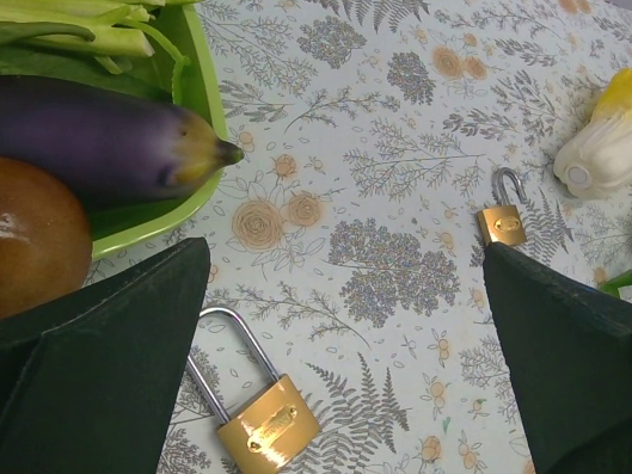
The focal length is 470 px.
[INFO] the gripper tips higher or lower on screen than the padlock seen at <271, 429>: higher
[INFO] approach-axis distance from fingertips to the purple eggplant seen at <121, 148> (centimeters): 7.8
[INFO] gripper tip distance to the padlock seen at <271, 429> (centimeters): 20.8
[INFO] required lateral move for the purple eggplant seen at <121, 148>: left
